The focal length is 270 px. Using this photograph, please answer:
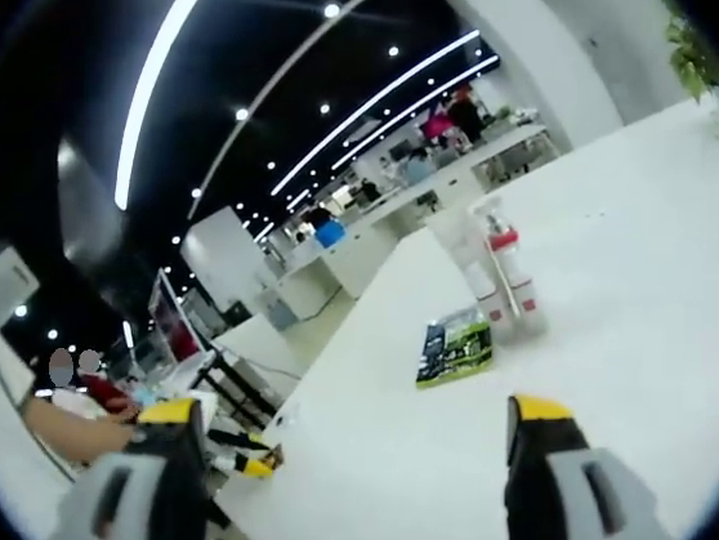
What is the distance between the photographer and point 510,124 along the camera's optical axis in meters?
2.765

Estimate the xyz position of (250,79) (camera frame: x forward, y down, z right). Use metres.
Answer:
(2.255, -2.124, -1.184)

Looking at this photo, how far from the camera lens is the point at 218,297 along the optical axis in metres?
4.399

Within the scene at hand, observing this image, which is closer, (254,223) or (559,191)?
(559,191)

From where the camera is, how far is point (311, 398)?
0.493m

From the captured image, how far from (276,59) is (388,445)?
10.838ft

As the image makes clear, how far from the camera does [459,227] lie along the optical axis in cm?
30.3

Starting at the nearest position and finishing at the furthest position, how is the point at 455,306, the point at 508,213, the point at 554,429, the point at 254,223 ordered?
the point at 554,429 < the point at 455,306 < the point at 508,213 < the point at 254,223

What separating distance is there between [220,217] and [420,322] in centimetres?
487.2

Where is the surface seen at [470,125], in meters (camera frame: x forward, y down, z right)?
(3.416, -2.196, 1.677)

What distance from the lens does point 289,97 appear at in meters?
3.063

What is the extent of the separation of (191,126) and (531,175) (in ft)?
10.511

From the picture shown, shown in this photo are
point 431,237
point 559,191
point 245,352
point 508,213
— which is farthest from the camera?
point 245,352

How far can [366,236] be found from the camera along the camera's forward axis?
2.798m

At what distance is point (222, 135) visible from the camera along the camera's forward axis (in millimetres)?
2868

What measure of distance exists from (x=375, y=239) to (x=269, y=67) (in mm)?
2317

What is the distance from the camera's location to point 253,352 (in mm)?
1877

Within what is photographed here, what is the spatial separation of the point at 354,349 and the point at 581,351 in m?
0.454

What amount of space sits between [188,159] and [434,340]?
143.77 inches

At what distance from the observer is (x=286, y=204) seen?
198.28 inches

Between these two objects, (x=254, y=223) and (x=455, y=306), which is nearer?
(x=455, y=306)

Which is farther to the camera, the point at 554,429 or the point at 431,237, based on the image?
the point at 431,237

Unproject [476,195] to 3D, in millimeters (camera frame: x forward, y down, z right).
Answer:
(2083, -641, 986)
